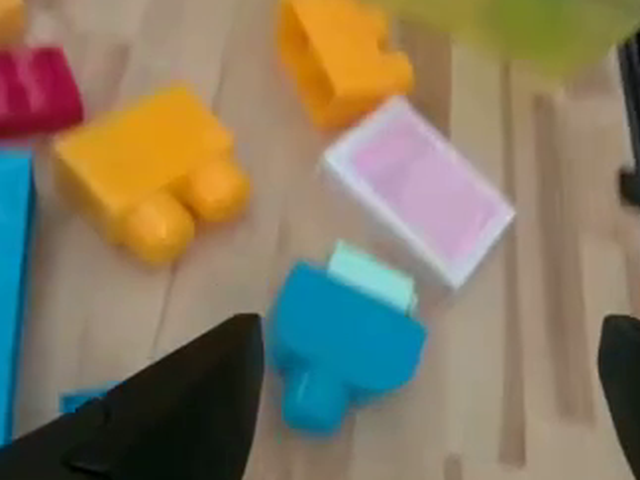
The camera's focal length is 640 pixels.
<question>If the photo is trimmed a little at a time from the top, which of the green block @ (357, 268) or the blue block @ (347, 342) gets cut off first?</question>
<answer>the green block</answer>
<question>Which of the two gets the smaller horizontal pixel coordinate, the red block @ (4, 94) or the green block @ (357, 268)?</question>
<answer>the red block</answer>
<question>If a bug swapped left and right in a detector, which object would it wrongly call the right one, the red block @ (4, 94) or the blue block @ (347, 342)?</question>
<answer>the red block</answer>
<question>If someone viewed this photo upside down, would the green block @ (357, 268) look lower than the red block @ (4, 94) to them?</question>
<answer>no</answer>
